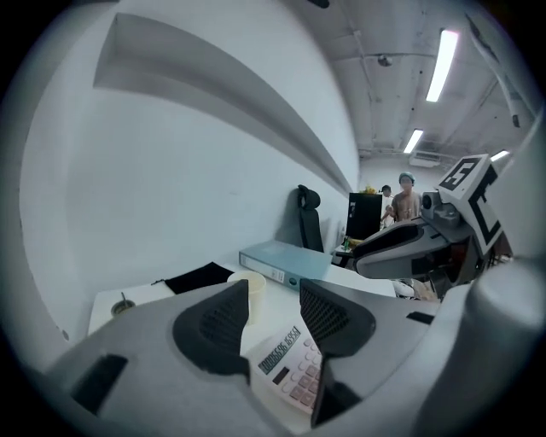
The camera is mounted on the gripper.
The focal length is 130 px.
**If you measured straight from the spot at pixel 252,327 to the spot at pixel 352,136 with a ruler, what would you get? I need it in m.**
Best guess: 3.588 m.

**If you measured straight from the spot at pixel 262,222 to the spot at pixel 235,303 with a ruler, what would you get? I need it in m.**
Best guess: 0.633 m.

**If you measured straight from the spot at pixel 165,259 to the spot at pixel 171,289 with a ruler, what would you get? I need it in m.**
Best guess: 0.107 m.

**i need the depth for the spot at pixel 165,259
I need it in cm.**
33.3 cm, roughly.

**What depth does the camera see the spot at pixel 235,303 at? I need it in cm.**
That's 8.0 cm.

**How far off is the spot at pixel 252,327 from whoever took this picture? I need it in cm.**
The depth is 22.1 cm.

